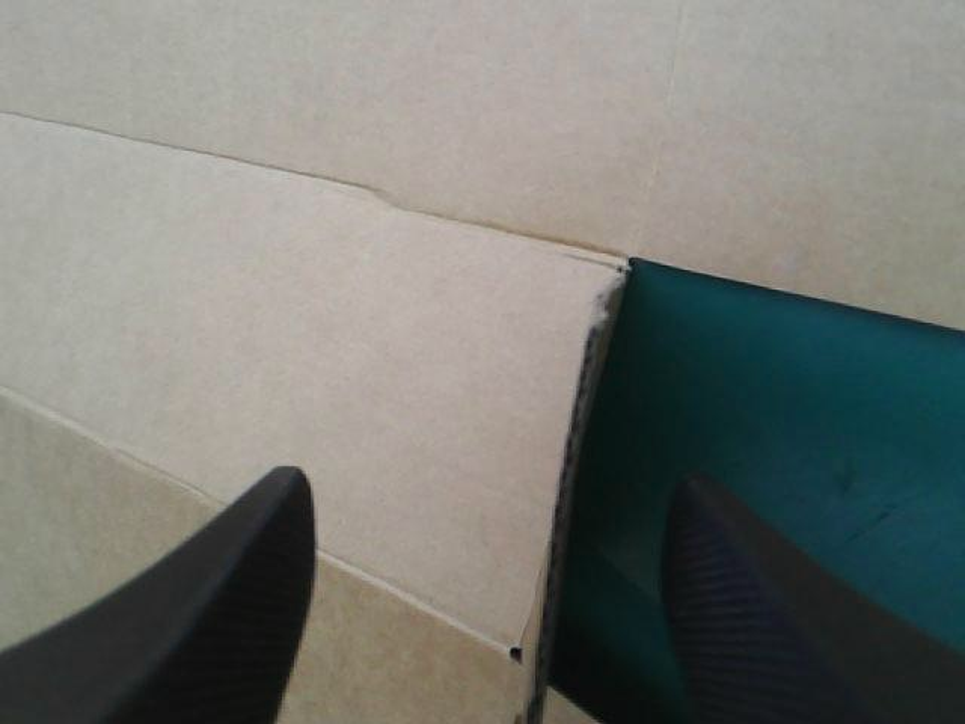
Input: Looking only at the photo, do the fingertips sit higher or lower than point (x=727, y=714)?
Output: higher
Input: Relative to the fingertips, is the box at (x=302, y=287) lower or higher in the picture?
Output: higher
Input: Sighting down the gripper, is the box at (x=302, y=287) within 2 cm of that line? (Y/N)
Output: N
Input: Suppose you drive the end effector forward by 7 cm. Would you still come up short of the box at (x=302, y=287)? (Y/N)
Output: Y
